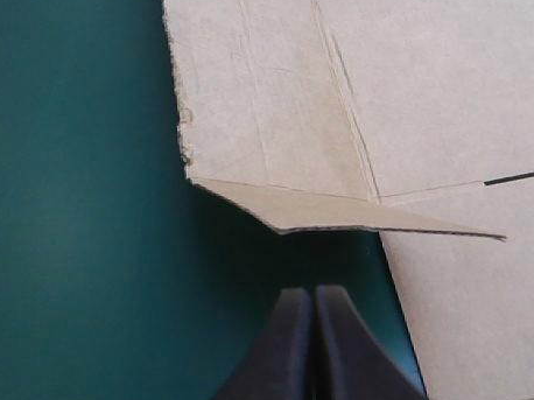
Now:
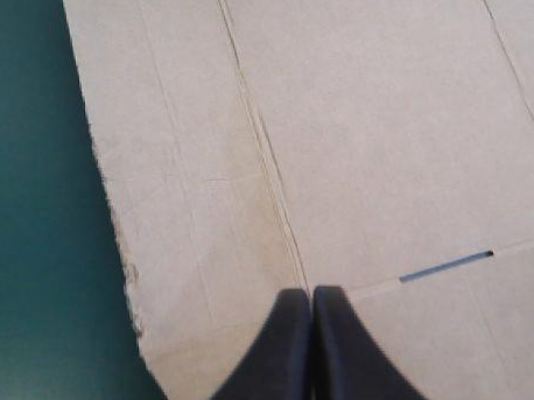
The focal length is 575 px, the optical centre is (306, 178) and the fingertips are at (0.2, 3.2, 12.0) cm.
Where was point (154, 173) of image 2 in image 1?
[221, 48]
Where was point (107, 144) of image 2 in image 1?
[178, 16]
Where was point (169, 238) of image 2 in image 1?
[230, 99]
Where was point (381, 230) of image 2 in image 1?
[462, 137]
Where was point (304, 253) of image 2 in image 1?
[373, 153]
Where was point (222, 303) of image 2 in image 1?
[280, 165]
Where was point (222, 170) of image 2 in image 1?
[290, 64]
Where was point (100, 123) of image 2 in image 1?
[174, 0]
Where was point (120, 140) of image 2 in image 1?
[191, 17]
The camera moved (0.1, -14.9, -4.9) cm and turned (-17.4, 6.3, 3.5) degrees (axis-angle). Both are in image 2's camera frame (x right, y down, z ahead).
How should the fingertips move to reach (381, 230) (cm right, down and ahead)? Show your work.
Match in image 1: (462, 137)
Lens distortion: small
With the camera's turn undone = (462, 137) rotated by (17.4, -6.3, -3.5) degrees = (396, -53)
Shift in y = -53 - 230 = -283 px
Pixels from centre = -53 - 178 = -231 px
Depth = (focal length * move down - pixels from centre * move ahead) / shift = (575 * (-14.9) - (-231) * (-4.9)) / (-283) = (-8567.5 - 1131.9) / (-283) = -9699.4 / (-283) = 34.3 cm
Right of the camera = (x - centre x) * depth / focal length = (381 - 306) * 34.3 / 575 = 4.5 cm
Down from the camera = (y - centre y) * depth / focal length = (230 - 178) * 34.3 / 575 = 3.1 cm
Offset = (right, down, depth) - fingertips = (4.5, 3.1, 34.3) - (0.2, 3.2, 12.0) = (4.3, -0.1, 22.3) cm
Between the fingers? no
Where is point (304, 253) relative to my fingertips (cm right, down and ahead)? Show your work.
Match in image 1: (373, 153)
Lens distortion: small
With the camera's turn undone = (373, 153) rotated by (17.4, -6.3, -3.5) degrees = (304, -32)
Shift in y = -32 - 253 = -285 px
Pixels from centre = -32 - 178 = -210 px
Depth = (focal length * move down - pixels from centre * move ahead) / shift = (575 * (-14.9) - (-210) * (-4.9)) / (-285) = (-8567.5 - 1029) / (-285) = -9596.5 / (-285) = 33.7 cm
Right of the camera = (x - centre x) * depth / focal length = (304 - 306) * 33.7 / 575 = -0.1 cm
Down from the camera = (y - centre y) * depth / focal length = (253 - 178) * 33.7 / 575 = 4.4 cm
Offset = (right, down, depth) - fingertips = (-0.1, 4.4, 33.7) - (0.2, 3.2, 12.0) = (-0.3, 1.2, 21.7) cm
Between the fingers? no
